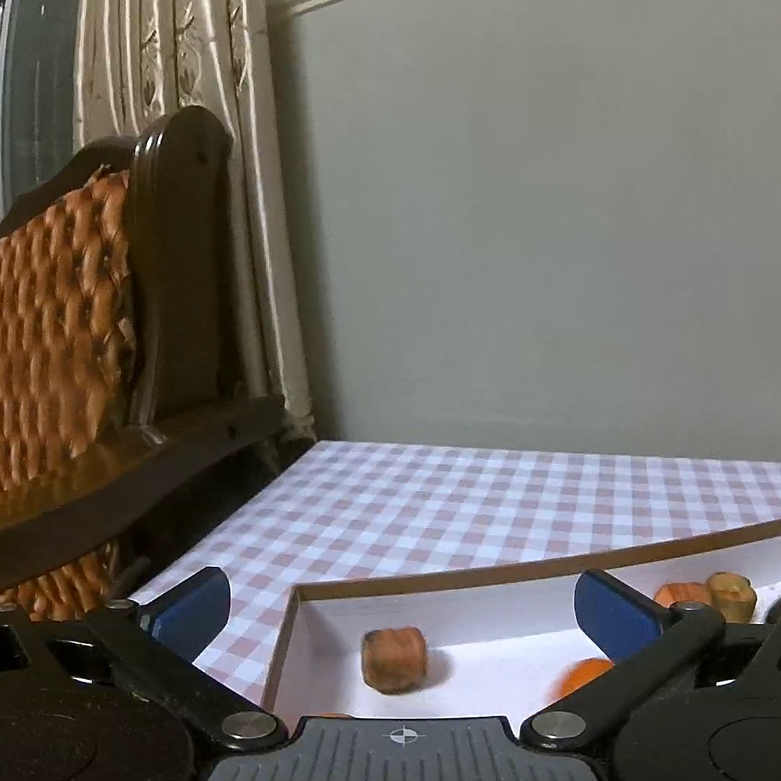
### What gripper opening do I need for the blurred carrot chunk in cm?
approx. 3.2 cm

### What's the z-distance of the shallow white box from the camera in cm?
approx. 24.8 cm

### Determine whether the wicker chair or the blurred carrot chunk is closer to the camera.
the blurred carrot chunk

